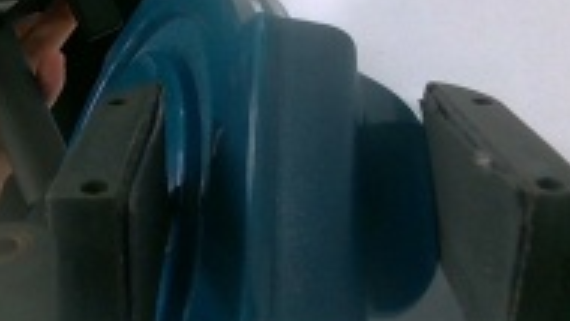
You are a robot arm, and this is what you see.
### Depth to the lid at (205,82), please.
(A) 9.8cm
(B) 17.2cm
A

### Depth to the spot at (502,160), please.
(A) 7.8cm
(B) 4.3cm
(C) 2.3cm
A

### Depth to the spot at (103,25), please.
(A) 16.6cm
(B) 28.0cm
B

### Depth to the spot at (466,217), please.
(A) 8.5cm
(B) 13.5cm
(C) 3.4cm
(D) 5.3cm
A

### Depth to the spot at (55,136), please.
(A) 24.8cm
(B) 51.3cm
A

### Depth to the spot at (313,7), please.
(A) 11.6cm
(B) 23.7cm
B

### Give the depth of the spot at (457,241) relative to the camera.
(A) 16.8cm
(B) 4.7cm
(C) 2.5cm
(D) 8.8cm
D

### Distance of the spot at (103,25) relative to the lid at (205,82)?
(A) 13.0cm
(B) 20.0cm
B

